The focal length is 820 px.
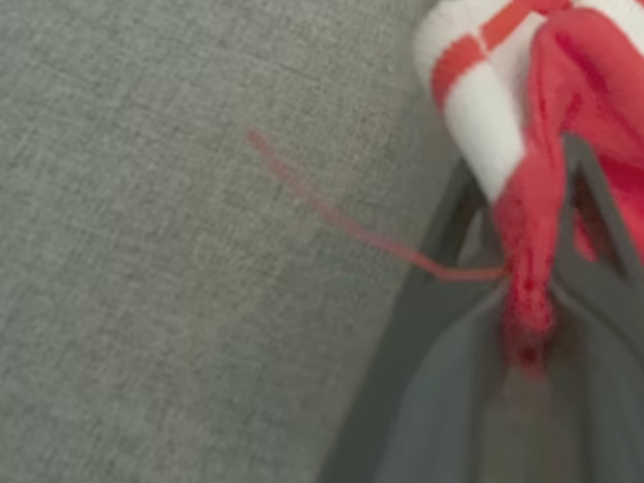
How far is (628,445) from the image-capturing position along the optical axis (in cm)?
6.5

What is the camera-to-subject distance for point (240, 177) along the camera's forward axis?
16.4cm

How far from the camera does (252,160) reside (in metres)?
0.17

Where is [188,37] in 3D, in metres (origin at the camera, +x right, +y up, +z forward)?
(-0.028, 0.044, 0.177)

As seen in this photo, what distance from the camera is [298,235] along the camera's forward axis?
162 millimetres

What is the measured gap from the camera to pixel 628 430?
66 millimetres

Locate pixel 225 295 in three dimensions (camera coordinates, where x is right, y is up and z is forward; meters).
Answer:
(-0.016, -0.009, 0.154)

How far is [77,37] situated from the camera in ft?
0.56

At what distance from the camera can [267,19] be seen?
184mm

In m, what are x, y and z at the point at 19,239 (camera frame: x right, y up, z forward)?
(-0.050, 0.001, 0.151)

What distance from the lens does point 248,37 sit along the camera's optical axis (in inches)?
7.13

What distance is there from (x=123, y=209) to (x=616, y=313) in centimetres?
10.5

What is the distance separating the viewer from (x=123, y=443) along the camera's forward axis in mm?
141

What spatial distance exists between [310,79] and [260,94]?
12 mm
